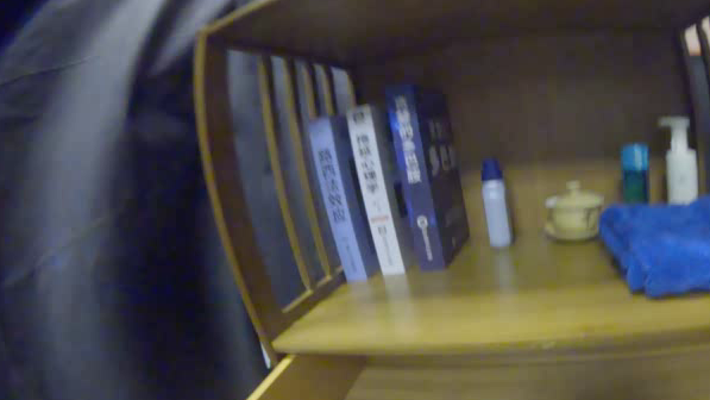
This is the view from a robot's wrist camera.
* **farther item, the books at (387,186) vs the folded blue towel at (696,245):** The books.
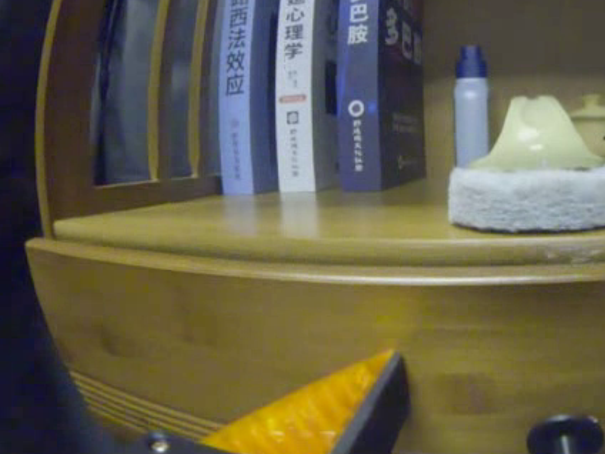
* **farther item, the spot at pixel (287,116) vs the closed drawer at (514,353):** The spot at pixel (287,116).
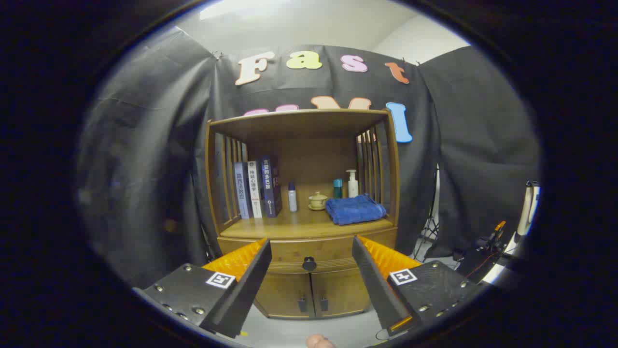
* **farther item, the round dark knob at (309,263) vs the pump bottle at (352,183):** The pump bottle.
